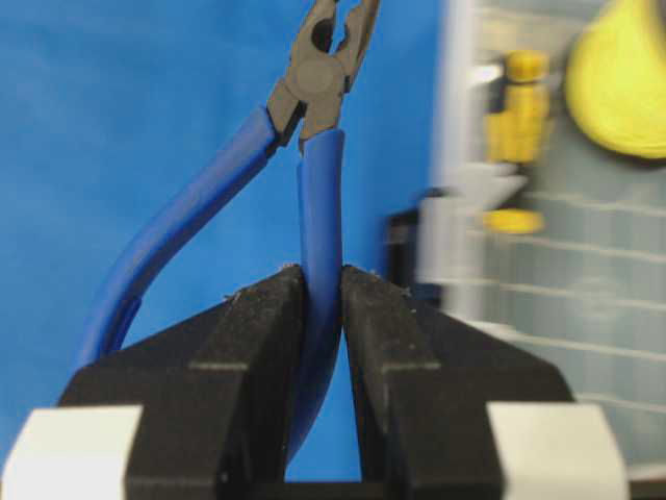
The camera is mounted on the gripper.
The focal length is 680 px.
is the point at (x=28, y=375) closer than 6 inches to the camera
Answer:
no
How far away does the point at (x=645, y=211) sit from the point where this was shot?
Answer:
13.2 inches
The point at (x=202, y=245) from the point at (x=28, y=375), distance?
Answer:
3.9 inches
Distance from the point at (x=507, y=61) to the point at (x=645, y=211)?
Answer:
4.0 inches
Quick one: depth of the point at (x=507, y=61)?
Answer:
13.3 inches
